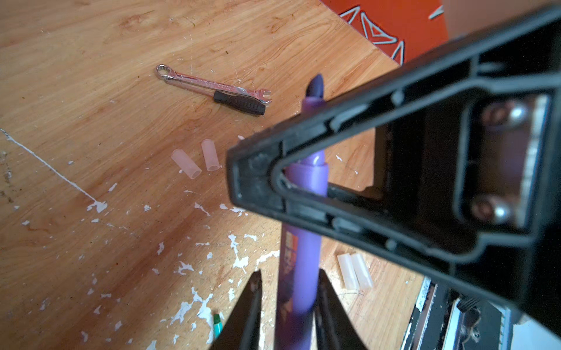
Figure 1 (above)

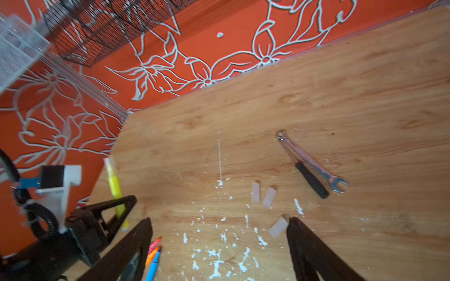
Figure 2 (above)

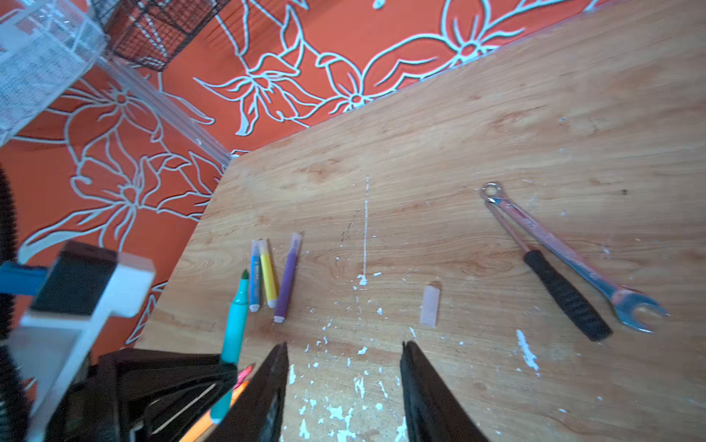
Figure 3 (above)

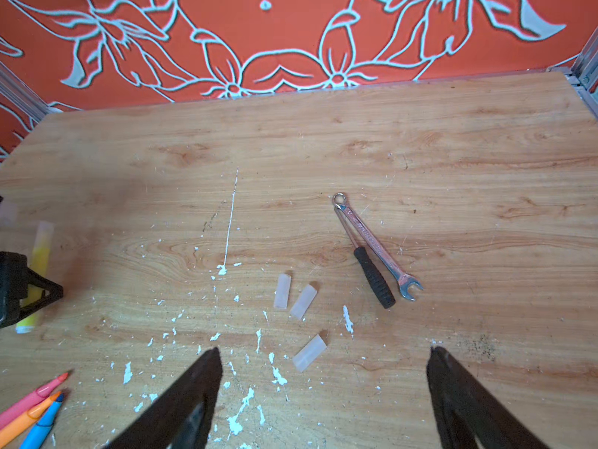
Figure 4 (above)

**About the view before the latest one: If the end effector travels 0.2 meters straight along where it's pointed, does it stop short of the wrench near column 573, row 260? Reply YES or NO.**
NO

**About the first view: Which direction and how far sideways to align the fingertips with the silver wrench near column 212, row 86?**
0.104 meters left

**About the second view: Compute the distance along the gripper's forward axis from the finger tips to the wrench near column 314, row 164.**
0.194 meters

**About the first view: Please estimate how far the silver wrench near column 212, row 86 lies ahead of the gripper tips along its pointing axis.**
0.253 meters

